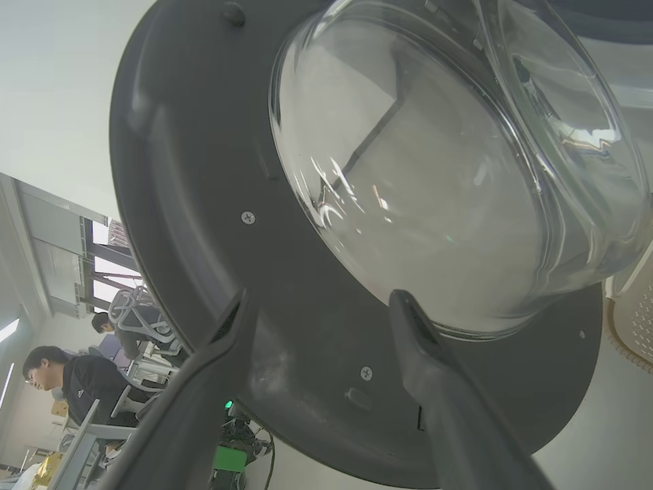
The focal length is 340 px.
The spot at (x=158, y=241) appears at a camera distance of 13.5 centimetres.
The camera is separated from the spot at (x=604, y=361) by 50.8 centimetres.
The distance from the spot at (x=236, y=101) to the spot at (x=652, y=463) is 61.6 centimetres.
